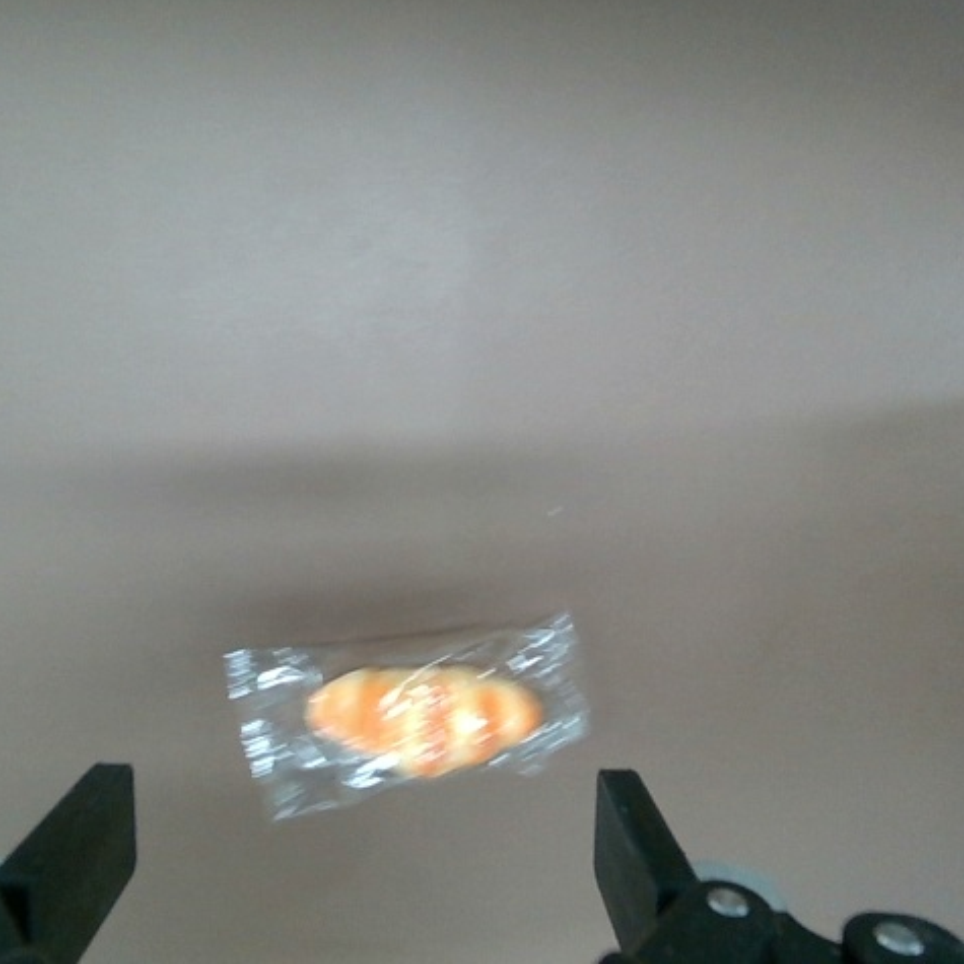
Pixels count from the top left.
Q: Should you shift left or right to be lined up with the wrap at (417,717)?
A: Right, no doubt.
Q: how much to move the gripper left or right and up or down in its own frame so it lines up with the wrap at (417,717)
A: Shift 0.01 m to the right and 0.13 m down.
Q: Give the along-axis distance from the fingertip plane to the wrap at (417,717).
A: 0.28 m more.
